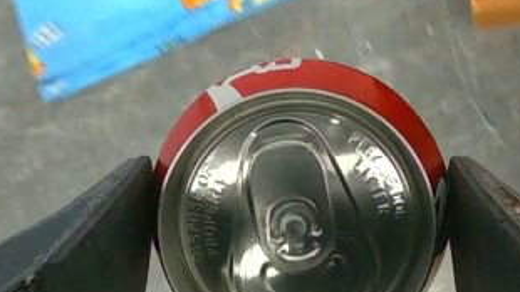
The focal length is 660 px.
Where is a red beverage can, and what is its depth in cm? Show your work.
Pixel: (304, 239)
Endpoints: (160, 212), (440, 212)
Span in pixels = 440 − 160 = 280 px
Actual span ≈ 5.5 cm
Distance = focal length × actual span / span in pixels = 660 × 5.5 / 280 = 13.0 cm
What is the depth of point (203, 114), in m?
0.131
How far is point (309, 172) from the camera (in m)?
0.127
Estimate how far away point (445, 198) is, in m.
0.136
